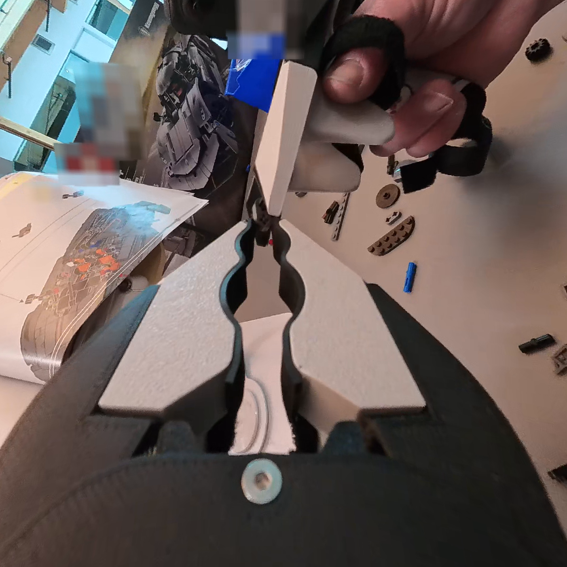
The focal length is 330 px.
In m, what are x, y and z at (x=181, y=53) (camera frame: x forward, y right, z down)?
(0.520, -0.180, -0.402)

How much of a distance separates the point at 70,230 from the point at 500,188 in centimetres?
34.8

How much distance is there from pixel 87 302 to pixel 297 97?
0.20 m

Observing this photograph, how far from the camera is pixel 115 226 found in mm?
288

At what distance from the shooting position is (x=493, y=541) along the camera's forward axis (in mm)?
49

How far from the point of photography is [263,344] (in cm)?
38.9

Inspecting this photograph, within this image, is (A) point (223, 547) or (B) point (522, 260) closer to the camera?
(A) point (223, 547)

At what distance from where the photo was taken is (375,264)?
0.974ft

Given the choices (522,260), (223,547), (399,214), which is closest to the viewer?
(223,547)

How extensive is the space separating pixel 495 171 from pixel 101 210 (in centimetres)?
33.7

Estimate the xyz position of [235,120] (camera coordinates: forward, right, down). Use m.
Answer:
(0.576, -0.093, -0.307)

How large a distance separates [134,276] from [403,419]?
10.13 inches

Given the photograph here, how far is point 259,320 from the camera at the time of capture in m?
0.41

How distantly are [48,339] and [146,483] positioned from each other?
0.22m

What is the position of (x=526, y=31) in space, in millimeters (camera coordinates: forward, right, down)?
(172, 130, -137)

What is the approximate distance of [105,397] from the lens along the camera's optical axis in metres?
0.07

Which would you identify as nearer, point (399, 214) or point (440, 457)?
point (440, 457)

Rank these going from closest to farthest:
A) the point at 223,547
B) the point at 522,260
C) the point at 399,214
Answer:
1. the point at 223,547
2. the point at 522,260
3. the point at 399,214

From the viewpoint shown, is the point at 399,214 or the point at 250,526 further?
the point at 399,214

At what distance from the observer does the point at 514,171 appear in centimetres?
22.5

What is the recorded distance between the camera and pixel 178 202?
0.33 metres

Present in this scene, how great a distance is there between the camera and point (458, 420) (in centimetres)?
6.6

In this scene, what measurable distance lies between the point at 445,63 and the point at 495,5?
0.03m
